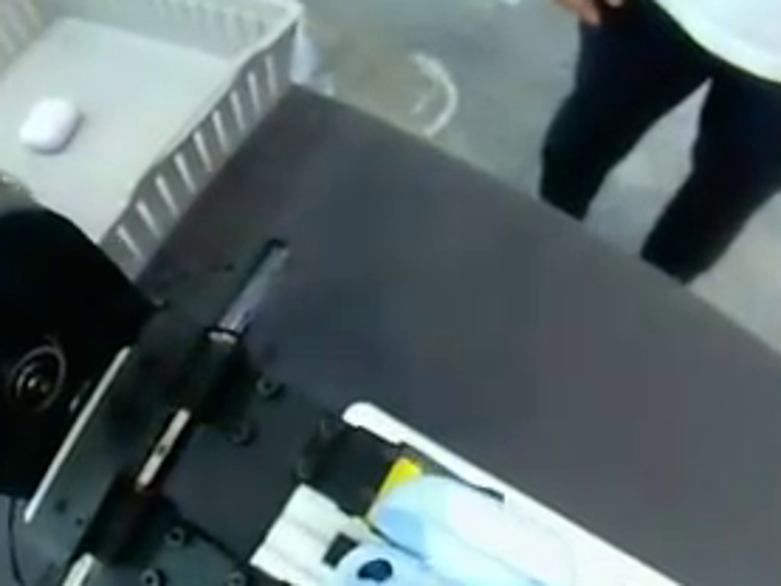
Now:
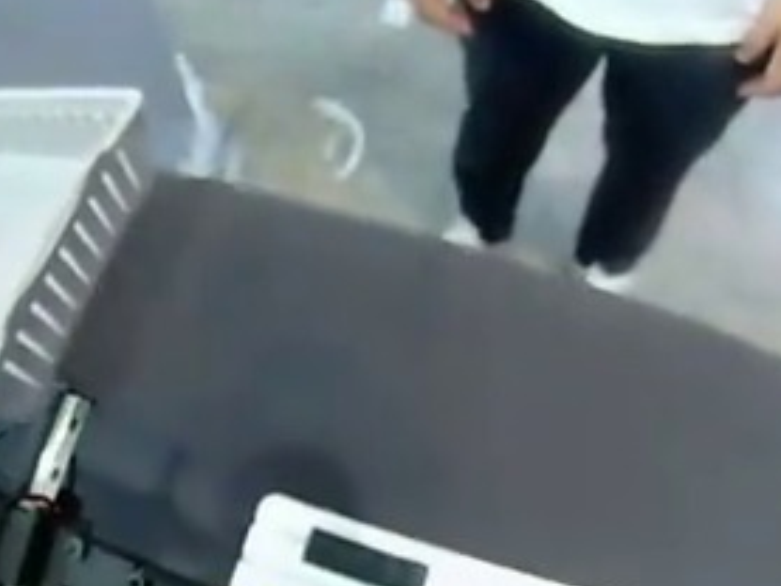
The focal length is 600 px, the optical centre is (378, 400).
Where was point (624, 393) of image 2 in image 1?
[690, 384]
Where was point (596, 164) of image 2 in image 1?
[679, 177]
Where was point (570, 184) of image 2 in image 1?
[647, 191]
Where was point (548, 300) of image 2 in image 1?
[630, 284]
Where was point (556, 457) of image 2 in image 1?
[622, 427]
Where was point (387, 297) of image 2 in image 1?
[497, 248]
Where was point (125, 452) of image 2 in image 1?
hidden
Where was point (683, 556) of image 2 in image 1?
[713, 544]
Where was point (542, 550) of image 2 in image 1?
[594, 508]
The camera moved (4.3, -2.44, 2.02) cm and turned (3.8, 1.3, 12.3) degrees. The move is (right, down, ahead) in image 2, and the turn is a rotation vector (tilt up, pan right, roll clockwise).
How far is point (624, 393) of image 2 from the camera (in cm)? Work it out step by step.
Same point in image 1: (690, 384)
Lens distortion: too large to triangulate
Estimated depth ≈ 33.8 cm
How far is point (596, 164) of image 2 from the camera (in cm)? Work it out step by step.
Same point in image 1: (679, 177)
Lens distortion: too large to triangulate
Estimated depth ≈ 125.1 cm
